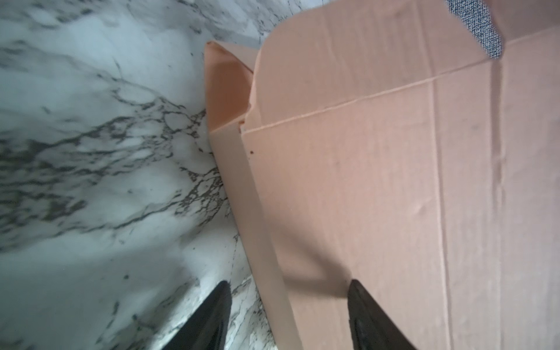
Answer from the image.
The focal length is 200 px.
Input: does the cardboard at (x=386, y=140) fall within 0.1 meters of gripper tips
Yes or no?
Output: Yes
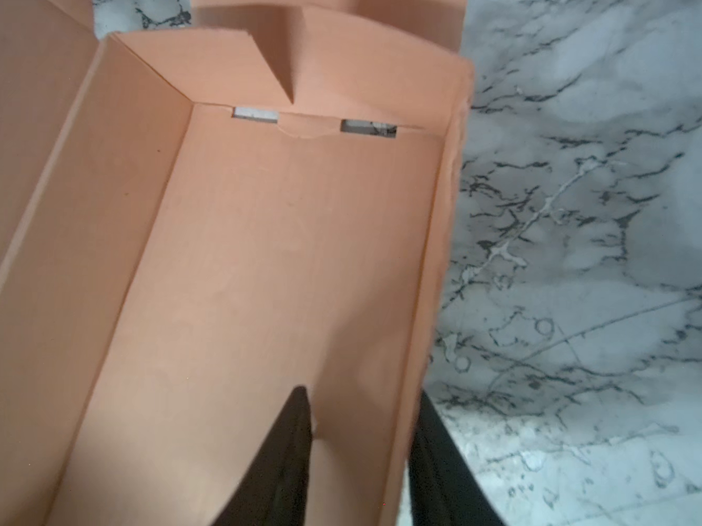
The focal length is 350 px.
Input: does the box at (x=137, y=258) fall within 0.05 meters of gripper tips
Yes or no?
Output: No
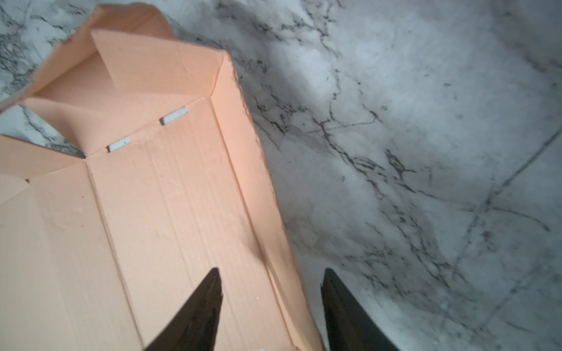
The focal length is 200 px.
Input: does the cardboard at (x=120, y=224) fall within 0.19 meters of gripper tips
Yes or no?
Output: Yes
